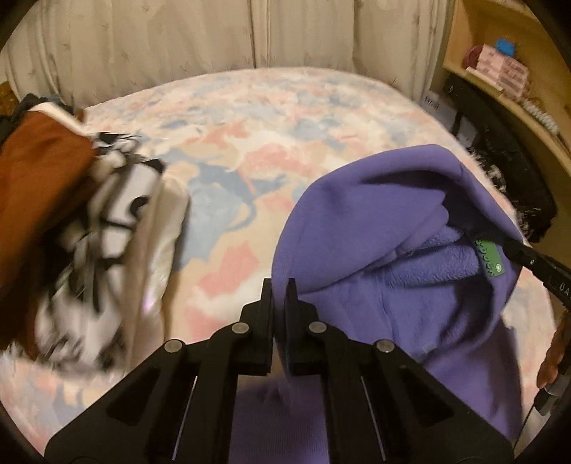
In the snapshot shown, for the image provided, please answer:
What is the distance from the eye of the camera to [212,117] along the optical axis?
489mm

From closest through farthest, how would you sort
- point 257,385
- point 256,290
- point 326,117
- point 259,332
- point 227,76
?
point 259,332, point 257,385, point 256,290, point 326,117, point 227,76

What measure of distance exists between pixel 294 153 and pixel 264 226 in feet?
0.60

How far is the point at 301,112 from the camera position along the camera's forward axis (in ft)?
1.72

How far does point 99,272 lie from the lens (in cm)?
12.4

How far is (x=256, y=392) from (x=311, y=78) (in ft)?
3.07

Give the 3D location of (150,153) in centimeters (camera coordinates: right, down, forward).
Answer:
(-27.6, -15.5, 39.6)

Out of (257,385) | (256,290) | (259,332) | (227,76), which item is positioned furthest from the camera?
(227,76)

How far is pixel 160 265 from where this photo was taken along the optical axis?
212 mm

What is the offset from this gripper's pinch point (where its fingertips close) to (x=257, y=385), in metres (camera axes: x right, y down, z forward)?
(-0.022, 0.122, 0.046)

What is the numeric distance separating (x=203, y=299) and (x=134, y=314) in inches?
3.45

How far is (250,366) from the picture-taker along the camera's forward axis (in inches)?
2.58

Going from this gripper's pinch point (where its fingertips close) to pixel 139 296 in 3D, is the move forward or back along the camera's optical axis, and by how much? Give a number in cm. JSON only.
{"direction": "forward", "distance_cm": 4.3}

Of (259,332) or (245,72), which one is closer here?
(259,332)

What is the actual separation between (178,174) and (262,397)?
35.8 cm

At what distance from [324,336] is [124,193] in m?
0.20

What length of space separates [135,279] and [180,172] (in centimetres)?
24.1

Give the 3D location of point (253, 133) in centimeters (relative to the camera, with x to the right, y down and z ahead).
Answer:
(-5.6, -19.7, 44.3)

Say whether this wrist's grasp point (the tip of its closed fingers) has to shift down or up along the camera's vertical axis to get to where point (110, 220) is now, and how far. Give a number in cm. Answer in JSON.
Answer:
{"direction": "up", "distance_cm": 4.0}

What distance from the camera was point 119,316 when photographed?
0.13 metres

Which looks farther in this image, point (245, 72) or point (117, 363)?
point (245, 72)

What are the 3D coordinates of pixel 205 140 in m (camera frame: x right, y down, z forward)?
(-0.156, -0.179, 0.422)

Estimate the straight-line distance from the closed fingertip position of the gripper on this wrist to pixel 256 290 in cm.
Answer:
12.5

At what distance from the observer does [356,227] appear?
0.505 feet

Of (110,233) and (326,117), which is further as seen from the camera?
(326,117)

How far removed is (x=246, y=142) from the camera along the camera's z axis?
0.42m

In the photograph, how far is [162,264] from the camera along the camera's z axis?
0.705 feet
